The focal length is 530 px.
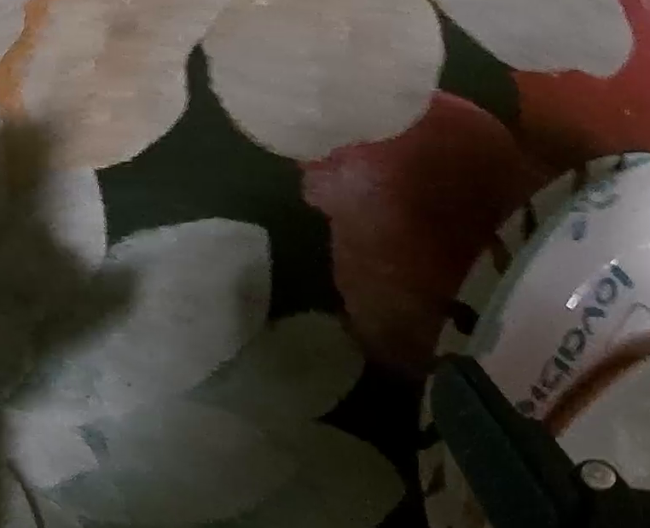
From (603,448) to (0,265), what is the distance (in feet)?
0.82

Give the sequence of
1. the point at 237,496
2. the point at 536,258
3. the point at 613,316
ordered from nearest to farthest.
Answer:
the point at 536,258 < the point at 613,316 < the point at 237,496

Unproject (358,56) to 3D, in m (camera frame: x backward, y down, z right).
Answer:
(-0.222, -0.091, 0.018)

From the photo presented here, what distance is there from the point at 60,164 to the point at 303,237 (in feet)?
0.39

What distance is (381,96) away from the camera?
0.22 metres

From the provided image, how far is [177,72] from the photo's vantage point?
22.1cm

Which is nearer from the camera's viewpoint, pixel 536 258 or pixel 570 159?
pixel 536 258

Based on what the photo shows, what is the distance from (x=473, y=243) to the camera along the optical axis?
217 mm

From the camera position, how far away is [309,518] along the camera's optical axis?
20.8cm

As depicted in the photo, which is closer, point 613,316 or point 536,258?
point 536,258

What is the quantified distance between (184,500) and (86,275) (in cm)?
11.0

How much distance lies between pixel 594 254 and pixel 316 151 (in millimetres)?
123

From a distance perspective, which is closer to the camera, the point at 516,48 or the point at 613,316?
the point at 613,316

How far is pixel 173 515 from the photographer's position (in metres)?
0.21

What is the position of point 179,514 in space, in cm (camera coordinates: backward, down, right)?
(-20.8, 11.3, -5.9)

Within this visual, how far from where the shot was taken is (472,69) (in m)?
0.22

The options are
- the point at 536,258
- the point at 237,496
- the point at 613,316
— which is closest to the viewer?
the point at 536,258

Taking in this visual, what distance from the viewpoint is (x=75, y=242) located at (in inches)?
8.47

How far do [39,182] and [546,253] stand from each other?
21.6 cm

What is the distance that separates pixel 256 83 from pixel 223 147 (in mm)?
33

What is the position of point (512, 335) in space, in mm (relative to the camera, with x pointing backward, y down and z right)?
(-169, 25, 64)

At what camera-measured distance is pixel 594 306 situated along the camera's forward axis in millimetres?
187

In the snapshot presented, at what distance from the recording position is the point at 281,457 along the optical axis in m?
0.21
